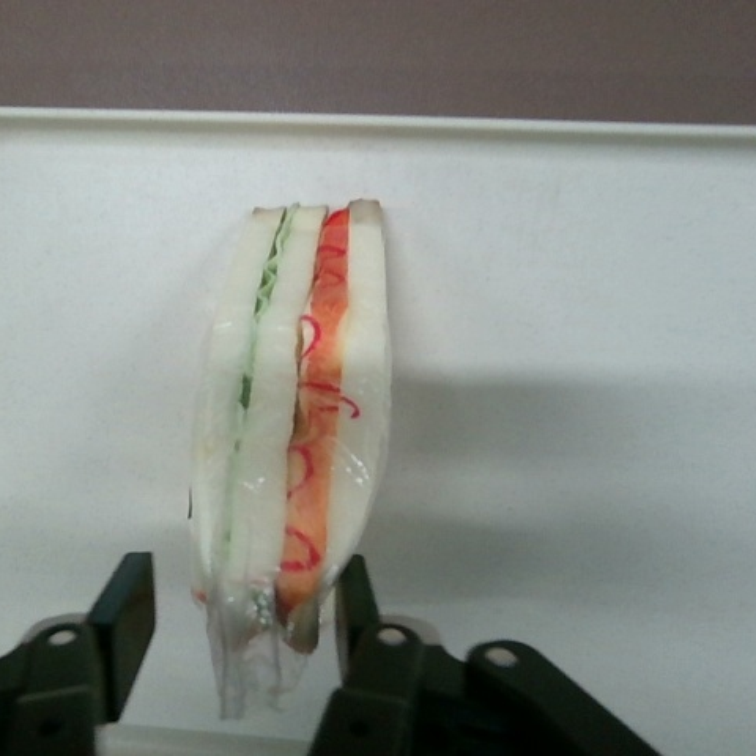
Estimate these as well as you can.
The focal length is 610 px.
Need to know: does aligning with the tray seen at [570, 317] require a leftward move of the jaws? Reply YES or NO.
NO
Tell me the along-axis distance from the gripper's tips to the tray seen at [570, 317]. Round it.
Around 7 cm
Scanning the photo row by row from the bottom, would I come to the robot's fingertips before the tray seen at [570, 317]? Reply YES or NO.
YES
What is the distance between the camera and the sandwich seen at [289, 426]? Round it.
Around 15 cm
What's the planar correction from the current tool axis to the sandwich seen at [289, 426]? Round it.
Right 1 cm / up 4 cm
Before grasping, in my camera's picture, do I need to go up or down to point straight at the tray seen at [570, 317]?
Up
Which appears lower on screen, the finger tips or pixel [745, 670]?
Pixel [745, 670]
